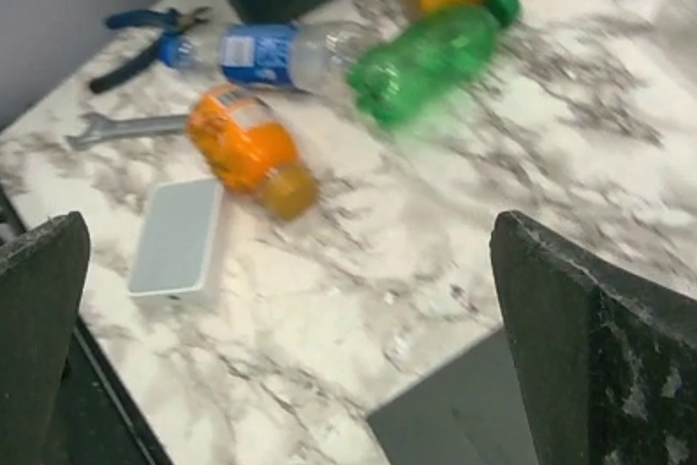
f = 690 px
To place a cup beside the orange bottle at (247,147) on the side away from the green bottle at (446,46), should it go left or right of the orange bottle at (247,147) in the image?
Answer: left
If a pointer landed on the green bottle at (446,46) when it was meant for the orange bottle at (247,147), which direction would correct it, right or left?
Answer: left
